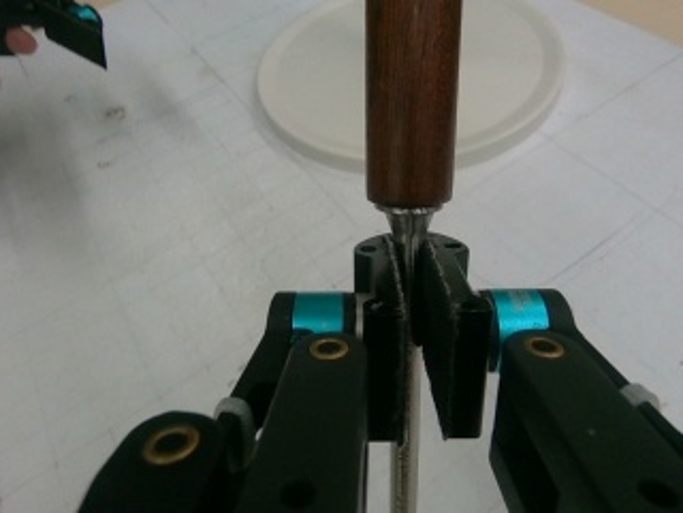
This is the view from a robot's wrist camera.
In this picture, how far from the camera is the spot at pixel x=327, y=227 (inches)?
It's 10.1 inches away.

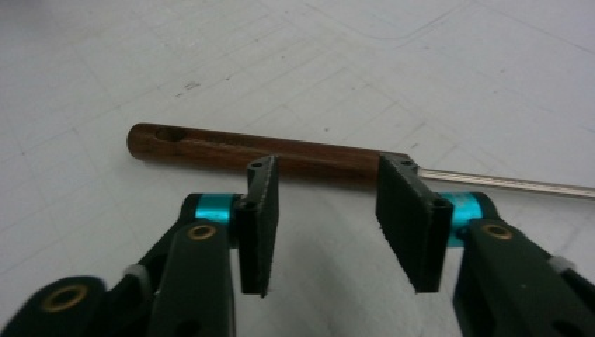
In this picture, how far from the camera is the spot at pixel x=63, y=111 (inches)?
It's 6.4 inches away.

